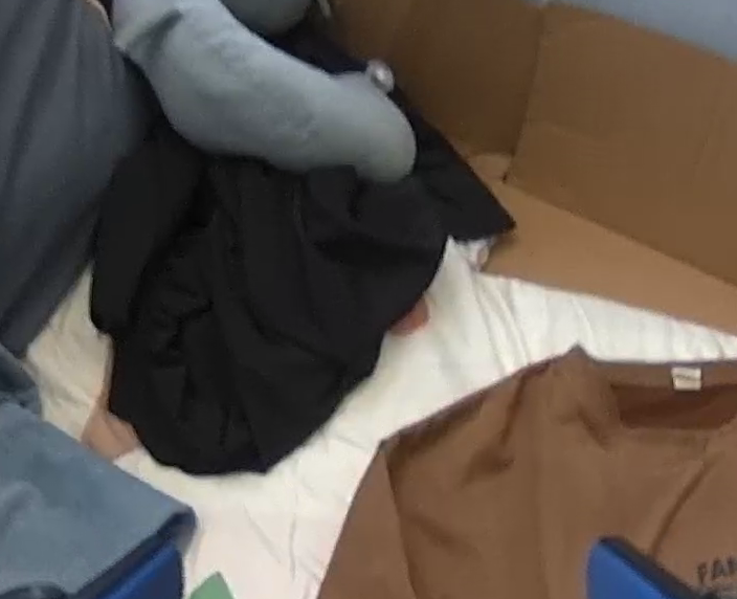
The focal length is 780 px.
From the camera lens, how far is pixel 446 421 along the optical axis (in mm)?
534

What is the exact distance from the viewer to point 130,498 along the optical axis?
0.451 metres

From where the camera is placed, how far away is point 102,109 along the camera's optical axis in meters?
0.524

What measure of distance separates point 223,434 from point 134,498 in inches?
3.25

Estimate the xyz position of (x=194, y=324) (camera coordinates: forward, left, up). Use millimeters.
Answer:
(534, 123, -16)

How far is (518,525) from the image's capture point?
49.2cm

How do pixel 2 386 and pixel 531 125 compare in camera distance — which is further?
pixel 531 125

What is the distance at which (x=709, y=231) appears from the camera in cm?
71.3

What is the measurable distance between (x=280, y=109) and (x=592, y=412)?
317 millimetres

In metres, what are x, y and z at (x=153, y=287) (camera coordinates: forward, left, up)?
(0.537, 0.154, 0.010)

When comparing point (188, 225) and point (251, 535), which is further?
point (188, 225)

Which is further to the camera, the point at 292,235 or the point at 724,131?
the point at 724,131

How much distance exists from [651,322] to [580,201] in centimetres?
18.1

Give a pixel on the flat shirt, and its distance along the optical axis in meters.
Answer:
(685, 465), 0.534 meters

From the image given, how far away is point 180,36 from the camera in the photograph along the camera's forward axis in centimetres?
51.9

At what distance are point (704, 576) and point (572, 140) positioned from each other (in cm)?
44.4

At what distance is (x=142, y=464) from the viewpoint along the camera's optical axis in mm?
509

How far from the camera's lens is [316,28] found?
724mm
